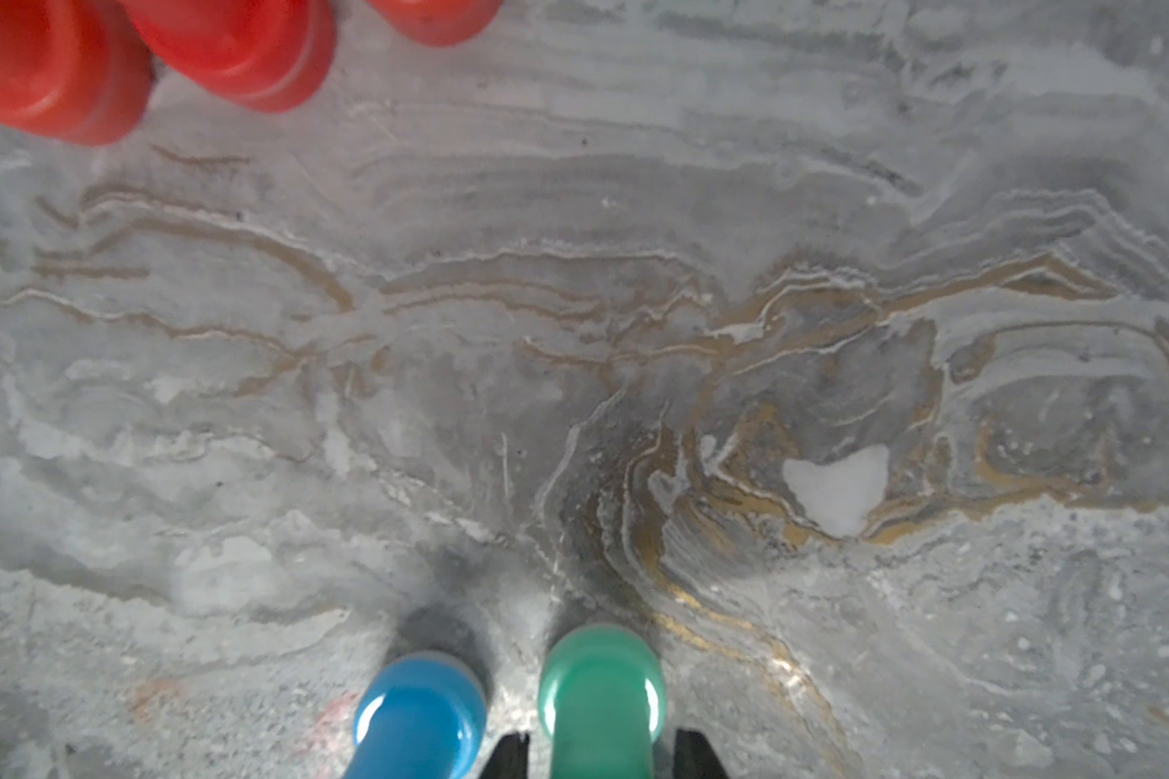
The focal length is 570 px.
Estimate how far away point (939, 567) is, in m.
0.119
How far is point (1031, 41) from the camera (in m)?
0.099
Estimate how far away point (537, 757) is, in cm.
12.9
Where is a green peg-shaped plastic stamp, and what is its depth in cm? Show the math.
Location: (600, 679)
Opposite edges: (553, 740), (660, 732)
Size in pixels = sqrt((660 - 553)**2 + (740 - 732)**2) = 107 px
Physical size ~ 1.9 cm
Depth = focal length * physical size / size in pixels = 570 * 1.9 / 107 = 10.1 cm
